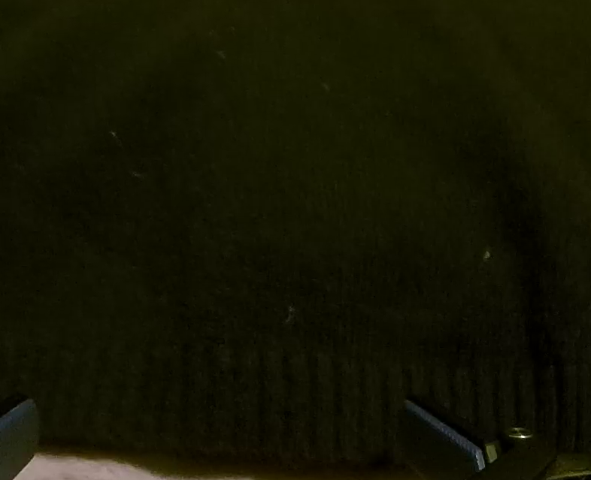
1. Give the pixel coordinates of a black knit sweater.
(253,128)
